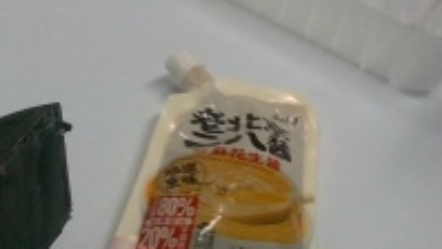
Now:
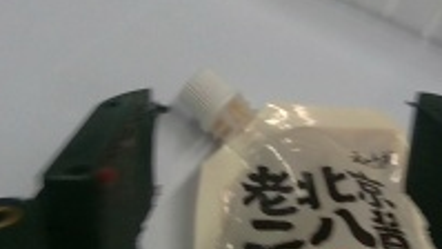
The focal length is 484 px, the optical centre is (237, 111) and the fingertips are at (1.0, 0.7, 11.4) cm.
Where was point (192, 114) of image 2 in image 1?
[171, 76]
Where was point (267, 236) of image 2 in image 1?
[200, 140]
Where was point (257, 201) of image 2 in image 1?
[200, 124]
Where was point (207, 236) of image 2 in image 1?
[162, 134]
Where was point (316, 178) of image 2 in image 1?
[241, 118]
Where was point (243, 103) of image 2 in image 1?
[204, 71]
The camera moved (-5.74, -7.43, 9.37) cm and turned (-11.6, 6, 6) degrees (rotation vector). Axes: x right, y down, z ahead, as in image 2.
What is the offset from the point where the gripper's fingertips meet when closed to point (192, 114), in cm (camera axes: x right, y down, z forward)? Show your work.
Match in image 1: (171, 76)
Lens distortion: small
Without the rotation = (171, 76) rotated by (11.6, -6, -6) degrees = (106, -17)
Disparity in y = -17 − 114 = -131 px
Pixels from centre = -17 − 111 = -128 px
Depth = (focal length × move down − pixels from centre × move ahead) / disparity = (484 × (-7.43) − (-128) × 9.37) / (-131) = (-3596.12 − (-1199.36)) / (-131) = -2396.76 / (-131) = 18.3 cm
Right of the camera = (x − centre x) × depth / focal length = (192 − 237) × 18.3 / 484 = -1.7 cm
Down from the camera = (y − centre y) × depth / focal length = (114 − 111) × 18.3 / 484 = 0.1 cm
From the fingertips = (right, down, depth) − fingertips = (-1.7, 0.1, 18.3) − (1.0, 0.7, 11.4) = (-2.7, -0.6, 6.9) cm
Would closing now pinch that exact spot? no
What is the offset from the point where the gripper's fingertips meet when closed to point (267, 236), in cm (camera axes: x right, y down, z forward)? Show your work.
Match in image 1: (200, 140)
Lens distortion: small
Without the rotation = (200, 140) rotated by (11.6, -6, -6) degrees = (146, 48)
Disparity in y = 48 − 236 = -188 px
Pixels from centre = 48 − 111 = -63 px
Depth = (focal length × move down − pixels from centre × move ahead) / disparity = (484 × (-7.43) − (-63) × 9.37) / (-188) = (-3596.12 − (-590.31)) / (-188) = -3005.81 / (-188) = 16.0 cm
Right of the camera = (x − centre x) × depth / focal length = (267 − 237) × 16.0 / 484 = 1.0 cm
Down from the camera = (y − centre y) × depth / focal length = (236 − 111) × 16.0 / 484 = 4.1 cm
From the fingertips = (right, down, depth) − fingertips = (1.0, 4.1, 16.0) − (1.0, 0.7, 11.4) = (0.0, 3.4, 4.6) cm
Would closing now pinch that exact spot? no
